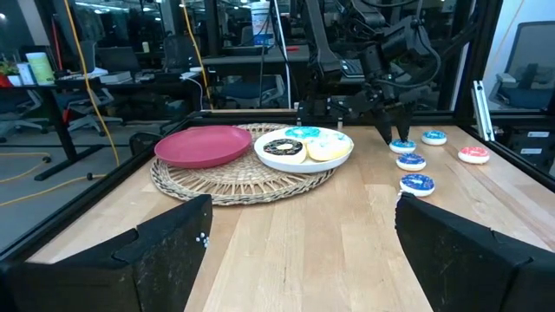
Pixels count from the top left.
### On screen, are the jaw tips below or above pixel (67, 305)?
above

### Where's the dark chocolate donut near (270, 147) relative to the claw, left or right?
left

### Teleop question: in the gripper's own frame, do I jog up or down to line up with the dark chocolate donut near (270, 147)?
down

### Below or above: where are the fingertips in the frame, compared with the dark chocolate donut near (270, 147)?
below

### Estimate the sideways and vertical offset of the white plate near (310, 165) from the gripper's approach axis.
right 4.1 cm, then down 11.8 cm

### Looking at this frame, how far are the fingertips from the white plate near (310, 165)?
37.0 cm

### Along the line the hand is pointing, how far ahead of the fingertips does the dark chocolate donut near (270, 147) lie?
41.2 cm

